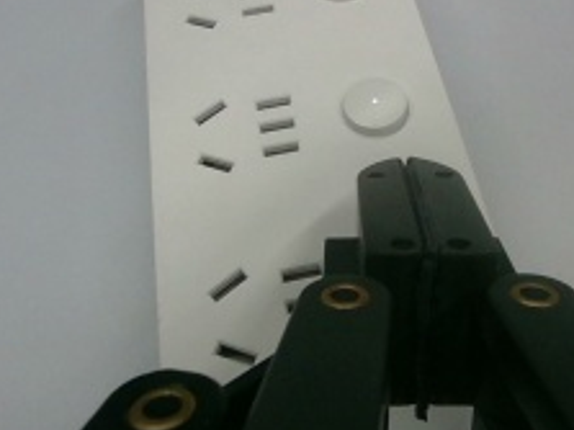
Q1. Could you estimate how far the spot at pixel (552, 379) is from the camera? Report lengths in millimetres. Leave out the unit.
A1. 58

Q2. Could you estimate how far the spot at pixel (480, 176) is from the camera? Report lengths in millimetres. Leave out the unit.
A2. 148

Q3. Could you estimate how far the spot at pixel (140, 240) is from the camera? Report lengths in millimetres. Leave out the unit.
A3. 155

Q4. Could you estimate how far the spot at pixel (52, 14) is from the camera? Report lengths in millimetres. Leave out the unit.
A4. 203

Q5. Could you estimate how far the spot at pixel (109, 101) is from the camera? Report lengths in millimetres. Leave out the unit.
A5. 180

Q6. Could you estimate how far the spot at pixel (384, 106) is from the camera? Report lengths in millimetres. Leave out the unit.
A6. 126

